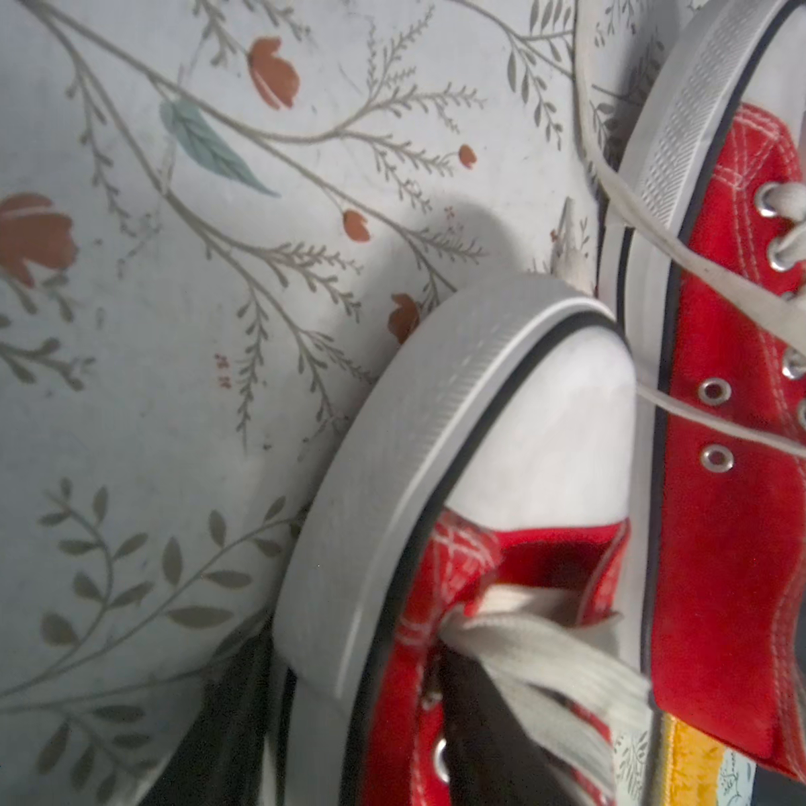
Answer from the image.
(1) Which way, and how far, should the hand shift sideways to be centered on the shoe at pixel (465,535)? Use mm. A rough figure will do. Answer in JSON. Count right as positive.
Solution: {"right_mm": 22}
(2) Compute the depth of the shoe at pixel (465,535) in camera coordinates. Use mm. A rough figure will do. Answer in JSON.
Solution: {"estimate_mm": 85}
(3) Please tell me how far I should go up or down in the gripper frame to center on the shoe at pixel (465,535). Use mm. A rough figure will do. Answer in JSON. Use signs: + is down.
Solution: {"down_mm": -29}
